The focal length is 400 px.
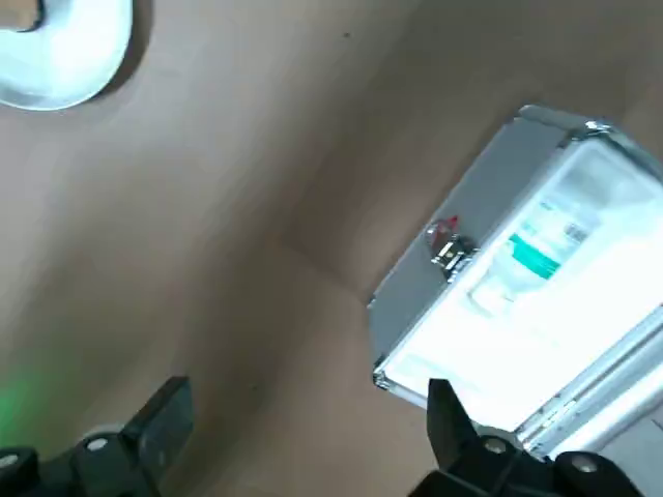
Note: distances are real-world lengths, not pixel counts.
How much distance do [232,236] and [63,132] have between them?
0.580 ft

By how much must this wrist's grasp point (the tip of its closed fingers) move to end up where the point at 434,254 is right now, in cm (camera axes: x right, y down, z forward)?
(8.9, -5.1, 16.6)

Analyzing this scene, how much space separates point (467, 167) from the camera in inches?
14.77

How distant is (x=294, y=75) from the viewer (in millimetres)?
342

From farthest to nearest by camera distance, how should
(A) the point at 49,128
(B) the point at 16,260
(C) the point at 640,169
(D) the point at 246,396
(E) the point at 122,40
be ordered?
(D) the point at 246,396 > (B) the point at 16,260 > (A) the point at 49,128 > (E) the point at 122,40 > (C) the point at 640,169

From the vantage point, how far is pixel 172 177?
38.0 centimetres

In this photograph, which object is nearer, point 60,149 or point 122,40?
point 122,40

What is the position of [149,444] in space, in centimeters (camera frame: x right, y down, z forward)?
(-5.1, 5.3, 11.0)

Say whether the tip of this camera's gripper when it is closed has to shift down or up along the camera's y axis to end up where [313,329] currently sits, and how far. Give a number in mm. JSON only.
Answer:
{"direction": "down", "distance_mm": 35}

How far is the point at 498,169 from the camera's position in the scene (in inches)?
12.43

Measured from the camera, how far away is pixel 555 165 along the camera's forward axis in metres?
0.256

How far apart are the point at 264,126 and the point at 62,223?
230mm

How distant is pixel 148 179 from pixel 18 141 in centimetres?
11.9

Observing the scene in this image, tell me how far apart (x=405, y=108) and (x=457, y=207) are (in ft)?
0.323

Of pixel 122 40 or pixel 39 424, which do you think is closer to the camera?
pixel 122 40

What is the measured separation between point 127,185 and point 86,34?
12.8 centimetres

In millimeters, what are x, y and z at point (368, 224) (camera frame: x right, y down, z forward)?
(35, -30, 399)

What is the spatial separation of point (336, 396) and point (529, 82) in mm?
395

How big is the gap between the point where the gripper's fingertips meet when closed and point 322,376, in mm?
341

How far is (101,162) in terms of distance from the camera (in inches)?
14.74

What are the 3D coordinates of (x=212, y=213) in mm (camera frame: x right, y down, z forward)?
(-119, -40, 396)

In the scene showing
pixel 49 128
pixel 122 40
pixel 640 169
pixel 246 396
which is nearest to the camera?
pixel 640 169

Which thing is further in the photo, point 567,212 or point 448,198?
point 448,198

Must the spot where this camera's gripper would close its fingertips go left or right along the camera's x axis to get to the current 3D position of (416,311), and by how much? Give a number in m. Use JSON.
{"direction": "right", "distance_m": 0.075}

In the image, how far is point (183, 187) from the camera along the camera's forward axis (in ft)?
1.263

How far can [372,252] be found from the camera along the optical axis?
41.3 cm

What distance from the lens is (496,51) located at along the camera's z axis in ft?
1.091
